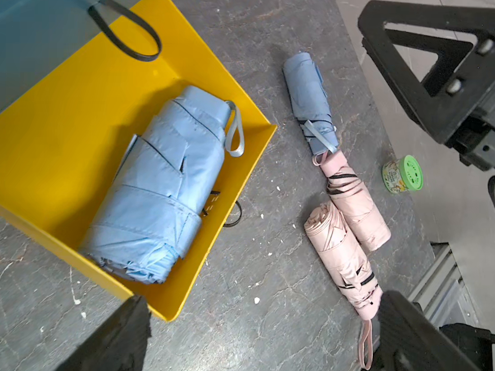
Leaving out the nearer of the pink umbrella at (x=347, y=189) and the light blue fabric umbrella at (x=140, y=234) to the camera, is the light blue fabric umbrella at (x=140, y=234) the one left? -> no
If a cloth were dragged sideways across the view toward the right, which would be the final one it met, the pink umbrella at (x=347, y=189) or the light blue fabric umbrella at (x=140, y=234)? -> the pink umbrella
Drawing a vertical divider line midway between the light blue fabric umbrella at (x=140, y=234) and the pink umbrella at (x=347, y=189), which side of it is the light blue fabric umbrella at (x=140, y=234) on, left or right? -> left
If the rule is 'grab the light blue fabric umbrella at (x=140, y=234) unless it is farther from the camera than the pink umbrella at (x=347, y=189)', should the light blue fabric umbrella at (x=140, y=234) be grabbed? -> yes
